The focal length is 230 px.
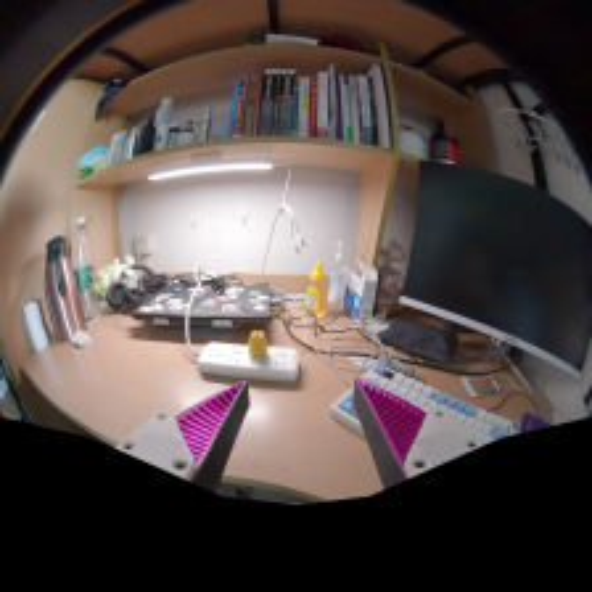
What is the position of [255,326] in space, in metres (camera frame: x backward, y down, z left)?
(-0.578, 0.079, 0.105)

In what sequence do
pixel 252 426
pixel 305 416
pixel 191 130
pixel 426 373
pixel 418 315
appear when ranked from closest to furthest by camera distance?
pixel 252 426 < pixel 305 416 < pixel 426 373 < pixel 191 130 < pixel 418 315

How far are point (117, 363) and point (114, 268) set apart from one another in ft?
1.44

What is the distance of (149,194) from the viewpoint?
764 mm

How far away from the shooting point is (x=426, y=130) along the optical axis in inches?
29.22

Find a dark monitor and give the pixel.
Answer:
(495, 252)

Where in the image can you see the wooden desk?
[159, 397]

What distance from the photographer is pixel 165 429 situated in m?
0.08

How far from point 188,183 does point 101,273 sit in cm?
48.8

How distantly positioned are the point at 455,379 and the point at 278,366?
1.203 feet

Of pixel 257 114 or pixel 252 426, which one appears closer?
pixel 252 426

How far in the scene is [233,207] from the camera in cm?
83.2

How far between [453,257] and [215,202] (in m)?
0.82

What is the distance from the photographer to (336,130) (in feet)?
1.47

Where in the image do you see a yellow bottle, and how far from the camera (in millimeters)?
[321,289], 627 millimeters

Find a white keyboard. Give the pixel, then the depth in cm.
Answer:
(432, 405), 27.3 cm

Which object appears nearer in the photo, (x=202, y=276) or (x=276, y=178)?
(x=202, y=276)

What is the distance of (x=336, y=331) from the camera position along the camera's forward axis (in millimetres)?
575

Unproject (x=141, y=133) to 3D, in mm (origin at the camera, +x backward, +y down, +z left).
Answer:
(-398, -452, 433)

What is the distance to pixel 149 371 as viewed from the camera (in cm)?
35.9

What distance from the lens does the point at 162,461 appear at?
0.189 ft

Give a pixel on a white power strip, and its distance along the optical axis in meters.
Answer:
(247, 363), 0.381 meters

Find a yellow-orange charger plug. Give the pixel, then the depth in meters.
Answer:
(257, 342), 0.387 meters
